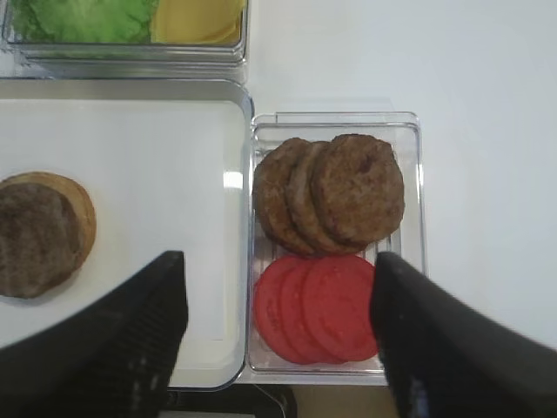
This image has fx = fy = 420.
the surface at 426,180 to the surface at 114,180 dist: 27.7 centimeters
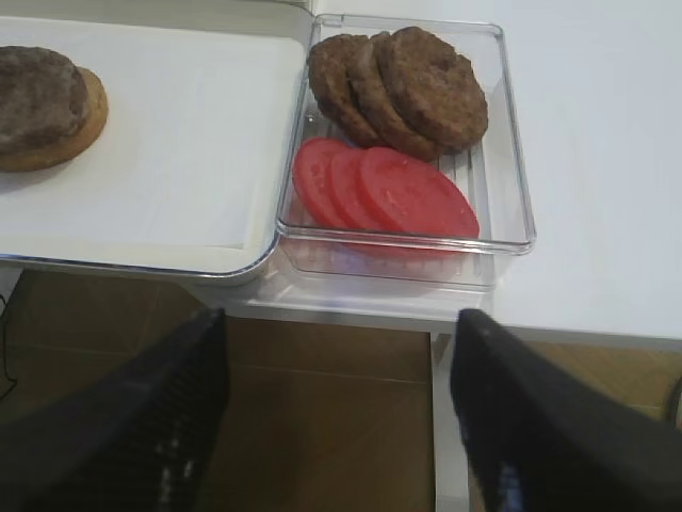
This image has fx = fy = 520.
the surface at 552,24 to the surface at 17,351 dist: 119.2 centimeters
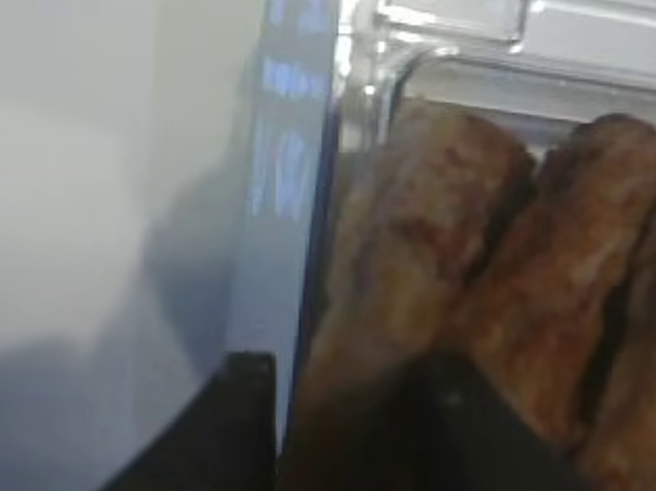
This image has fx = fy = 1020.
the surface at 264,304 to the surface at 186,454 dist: 8.7 centimeters
